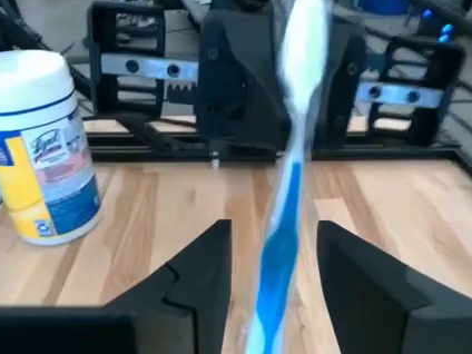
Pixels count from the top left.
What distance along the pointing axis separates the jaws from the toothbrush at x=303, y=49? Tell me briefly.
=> The approach depth from the fingertips to the toothbrush at x=303, y=49 is about 2.8 cm.
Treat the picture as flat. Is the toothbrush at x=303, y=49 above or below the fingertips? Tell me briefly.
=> The toothbrush at x=303, y=49 appears above the fingertips in the picture.
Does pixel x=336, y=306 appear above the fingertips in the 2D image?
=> No.
